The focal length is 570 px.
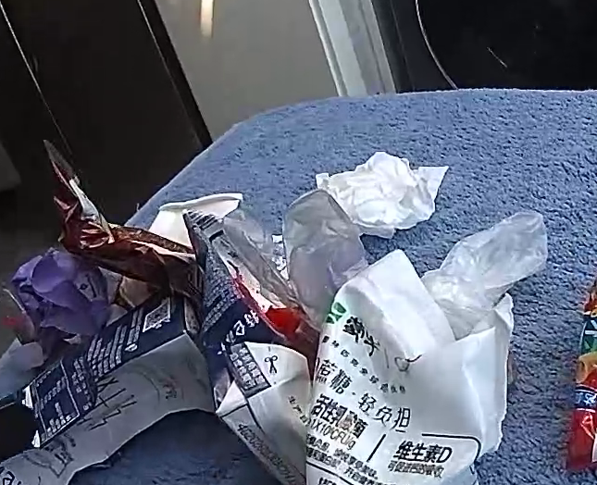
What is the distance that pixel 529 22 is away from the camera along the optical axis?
2.401 ft

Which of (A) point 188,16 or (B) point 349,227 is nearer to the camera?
(B) point 349,227

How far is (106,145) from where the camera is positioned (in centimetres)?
142.8

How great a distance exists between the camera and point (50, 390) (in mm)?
221

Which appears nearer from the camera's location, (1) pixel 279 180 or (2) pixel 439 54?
(1) pixel 279 180

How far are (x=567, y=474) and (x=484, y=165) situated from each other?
0.21 metres

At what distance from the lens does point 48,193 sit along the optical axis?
176.2 centimetres

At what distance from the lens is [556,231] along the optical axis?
0.25m

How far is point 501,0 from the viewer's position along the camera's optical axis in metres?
0.73

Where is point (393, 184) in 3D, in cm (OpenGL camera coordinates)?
(4.8, 3.0, -28.9)

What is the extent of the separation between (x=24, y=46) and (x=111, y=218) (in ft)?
1.91

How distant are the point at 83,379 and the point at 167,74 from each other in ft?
3.42

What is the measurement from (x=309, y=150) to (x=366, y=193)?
14.9 centimetres

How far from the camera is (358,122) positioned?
43.7 cm

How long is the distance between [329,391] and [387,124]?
0.31 metres

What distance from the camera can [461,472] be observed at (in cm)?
11.0

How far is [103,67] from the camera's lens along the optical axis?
4.079ft

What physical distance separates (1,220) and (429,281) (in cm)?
279.6

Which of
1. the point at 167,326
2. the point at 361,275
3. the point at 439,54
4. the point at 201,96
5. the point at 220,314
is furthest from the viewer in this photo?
the point at 201,96

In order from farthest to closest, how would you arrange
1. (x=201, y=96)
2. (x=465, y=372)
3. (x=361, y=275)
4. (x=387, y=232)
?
(x=201, y=96), (x=387, y=232), (x=361, y=275), (x=465, y=372)

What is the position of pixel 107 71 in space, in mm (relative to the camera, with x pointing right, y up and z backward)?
(-453, 410, -1246)

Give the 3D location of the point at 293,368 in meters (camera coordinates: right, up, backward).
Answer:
(-0.002, -0.035, -0.159)

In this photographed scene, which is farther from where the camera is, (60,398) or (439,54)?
(439,54)
